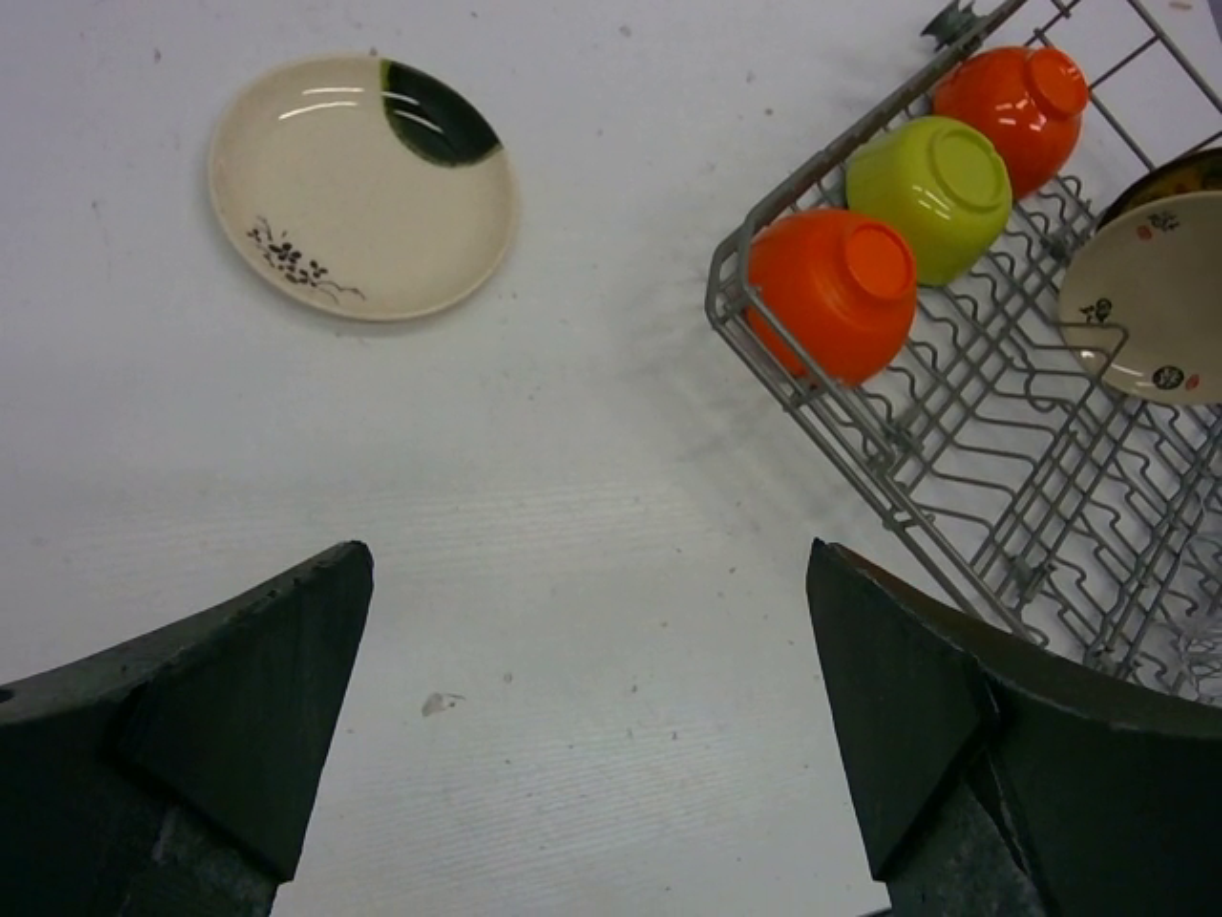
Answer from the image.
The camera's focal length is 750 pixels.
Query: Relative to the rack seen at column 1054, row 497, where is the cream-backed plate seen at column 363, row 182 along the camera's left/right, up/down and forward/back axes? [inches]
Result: 16.9 in left / 6.8 in up / 4.2 in back
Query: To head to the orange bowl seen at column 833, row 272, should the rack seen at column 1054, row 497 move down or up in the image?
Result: up
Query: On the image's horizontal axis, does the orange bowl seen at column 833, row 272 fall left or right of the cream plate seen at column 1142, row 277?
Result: left
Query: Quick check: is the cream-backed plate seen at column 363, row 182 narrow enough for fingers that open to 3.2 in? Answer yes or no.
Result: no
